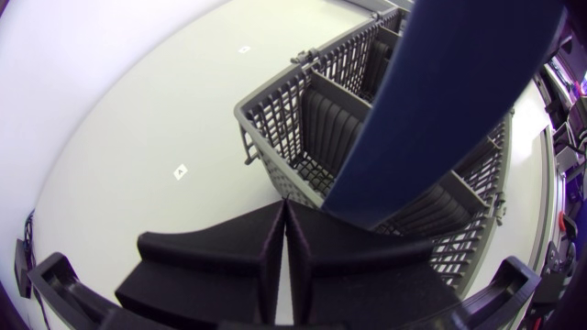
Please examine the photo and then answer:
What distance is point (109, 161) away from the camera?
0.846ft

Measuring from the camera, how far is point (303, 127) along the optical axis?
6.95 inches

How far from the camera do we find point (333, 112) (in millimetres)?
143

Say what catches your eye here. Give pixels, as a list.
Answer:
- handle [459,102]
- basket wall [276,120]

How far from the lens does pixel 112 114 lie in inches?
12.32

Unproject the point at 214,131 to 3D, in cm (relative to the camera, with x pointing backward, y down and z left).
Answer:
(-25.5, -2.3, 9.1)

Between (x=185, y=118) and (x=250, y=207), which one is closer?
(x=250, y=207)

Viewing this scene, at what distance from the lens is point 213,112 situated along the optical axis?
0.271 metres

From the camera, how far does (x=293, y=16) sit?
37.9 cm

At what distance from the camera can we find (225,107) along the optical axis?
27.2cm

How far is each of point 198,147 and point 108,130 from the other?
0.237 m

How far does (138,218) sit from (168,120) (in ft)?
0.492

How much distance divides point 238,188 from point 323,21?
0.354m

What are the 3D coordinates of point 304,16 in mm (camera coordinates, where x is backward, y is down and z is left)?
(-373, -279, -40)

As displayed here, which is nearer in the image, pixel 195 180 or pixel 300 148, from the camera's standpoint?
pixel 300 148

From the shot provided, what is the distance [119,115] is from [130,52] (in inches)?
7.78

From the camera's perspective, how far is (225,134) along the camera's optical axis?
9.87 inches

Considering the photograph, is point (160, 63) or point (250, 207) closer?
point (250, 207)
